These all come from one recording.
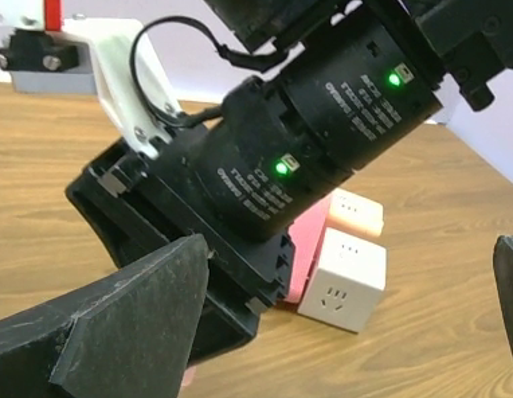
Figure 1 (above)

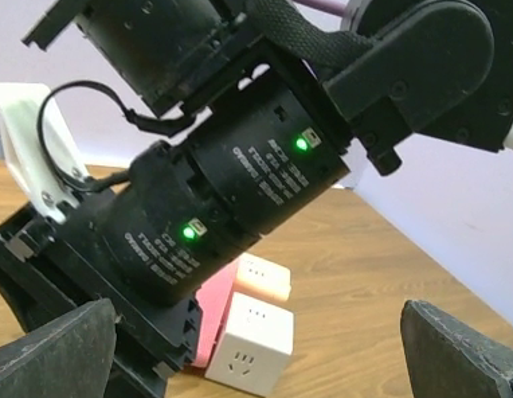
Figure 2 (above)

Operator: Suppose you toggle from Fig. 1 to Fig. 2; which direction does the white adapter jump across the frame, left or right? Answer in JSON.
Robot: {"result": "left"}
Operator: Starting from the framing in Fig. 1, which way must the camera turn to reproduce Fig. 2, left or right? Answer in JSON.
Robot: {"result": "right"}
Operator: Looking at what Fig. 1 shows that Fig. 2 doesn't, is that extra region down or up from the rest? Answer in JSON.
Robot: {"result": "down"}
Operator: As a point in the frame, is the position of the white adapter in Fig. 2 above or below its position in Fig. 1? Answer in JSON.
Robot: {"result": "below"}
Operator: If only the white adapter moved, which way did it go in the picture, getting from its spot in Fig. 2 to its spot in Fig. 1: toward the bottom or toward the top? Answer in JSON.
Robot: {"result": "toward the top"}
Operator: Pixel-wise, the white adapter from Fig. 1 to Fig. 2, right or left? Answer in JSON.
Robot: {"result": "left"}
